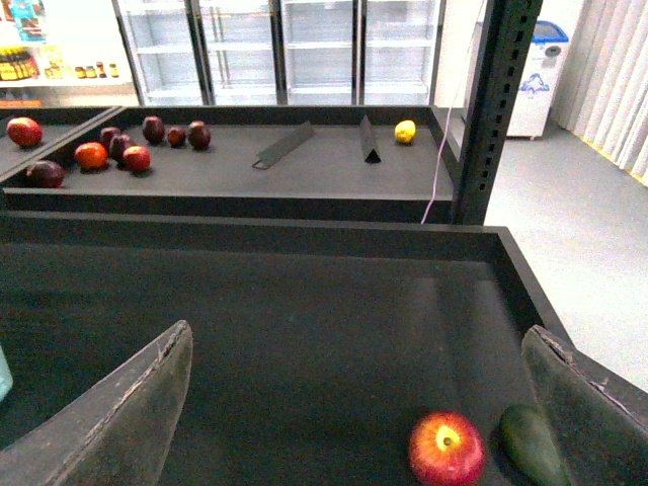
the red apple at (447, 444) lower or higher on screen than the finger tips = Lower
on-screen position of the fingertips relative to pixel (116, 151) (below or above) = Below
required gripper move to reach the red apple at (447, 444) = Right by 12 cm, down by 32 cm, forward by 19 cm
